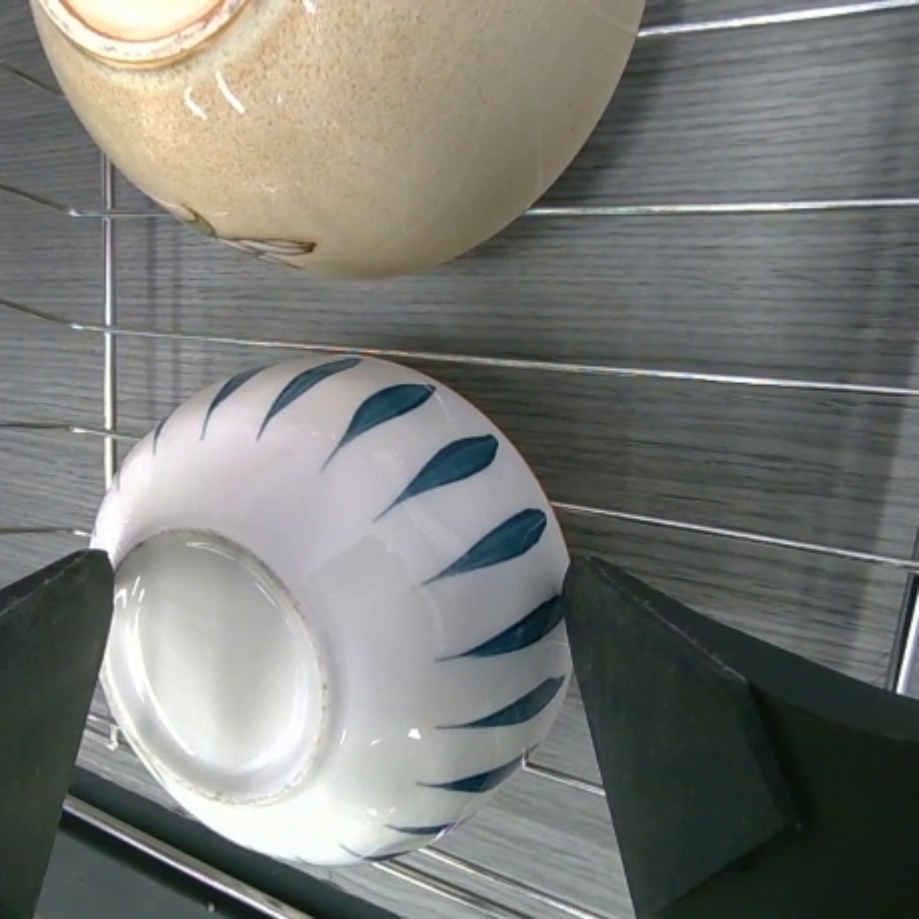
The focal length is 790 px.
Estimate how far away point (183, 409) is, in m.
0.159
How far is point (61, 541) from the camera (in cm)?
28.3
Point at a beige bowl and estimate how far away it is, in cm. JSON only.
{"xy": [361, 139], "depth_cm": 11.8}
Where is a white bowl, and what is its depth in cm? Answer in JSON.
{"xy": [339, 651], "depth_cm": 12.9}
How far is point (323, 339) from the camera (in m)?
0.212
